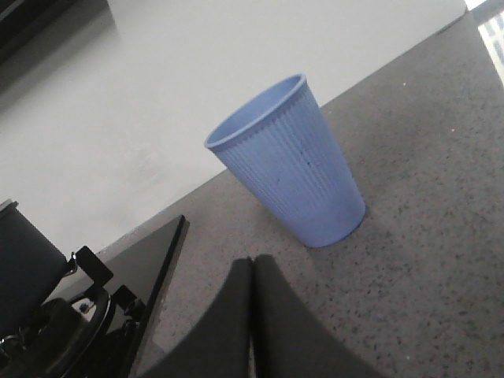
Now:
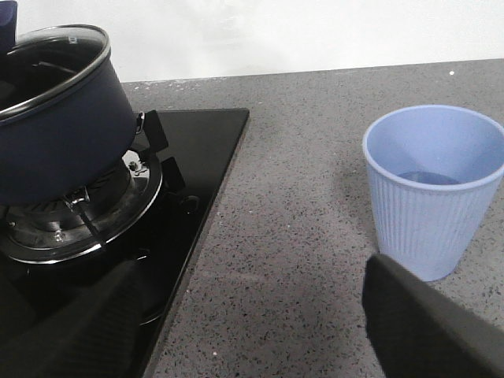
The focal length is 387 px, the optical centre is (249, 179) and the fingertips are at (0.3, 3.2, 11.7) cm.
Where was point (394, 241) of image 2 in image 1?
[280, 207]
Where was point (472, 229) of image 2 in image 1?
[329, 157]
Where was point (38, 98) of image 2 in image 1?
out of view
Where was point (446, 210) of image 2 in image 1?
[277, 144]
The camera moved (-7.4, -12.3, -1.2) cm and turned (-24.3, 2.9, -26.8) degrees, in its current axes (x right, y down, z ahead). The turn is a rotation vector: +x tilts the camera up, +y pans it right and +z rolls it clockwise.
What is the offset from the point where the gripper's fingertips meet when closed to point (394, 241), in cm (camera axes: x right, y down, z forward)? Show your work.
Same point in image 1: (280, 207)
Lens distortion: small
Without the rotation = (280, 207) rotated by (24.3, -2.9, 26.8) degrees = (285, 51)
Parallax in y = 51 − 241 = -190 px
Pixels from centre = 51 − 179 = -128 px
Depth = (focal length × move down − pixels from centre × move ahead) / parallax = (387 × (-12.3) − (-128) × (-1.2)) / (-190) = (-4760.1 − 153.6) / (-190) = -4913.7 / (-190) = 25.9 cm
Right of the camera = (x − centre x) × depth / focal length = (394 − 249) × 25.9 / 387 = 9.7 cm
Down from the camera = (y − centre y) × depth / focal length = (241 − 179) × 25.9 / 387 = 4.1 cm
From the fingertips = (right, down, depth) − fingertips = (9.7, 4.1, 25.9) − (0.3, 3.2, 11.7) = (9.4, 0.9, 14.2) cm
Would closing now pinch that exact spot? no
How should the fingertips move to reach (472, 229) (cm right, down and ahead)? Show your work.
Same point in image 1: (329, 157)
Lens distortion: small
Without the rotation = (329, 157) rotated by (24.3, -2.9, 26.8) degrees = (358, 25)
Parallax in y = 25 − 229 = -204 px
Pixels from centre = 25 − 179 = -154 px
Depth = (focal length × move down − pixels from centre × move ahead) / parallax = (387 × (-12.3) − (-154) × (-1.2)) / (-204) = (-4760.1 − 184.8) / (-204) = -4944.9 / (-204) = 24.2 cm
Right of the camera = (x − centre x) × depth / focal length = (472 − 249) × 24.2 / 387 = 13.9 cm
Down from the camera = (y − centre y) × depth / focal length = (229 − 179) × 24.2 / 387 = 3.1 cm
From the fingertips = (right, down, depth) − fingertips = (13.9, 3.1, 24.2) − (0.3, 3.2, 11.7) = (13.6, -0.1, 12.5) cm
Would closing now pinch that exact spot? no
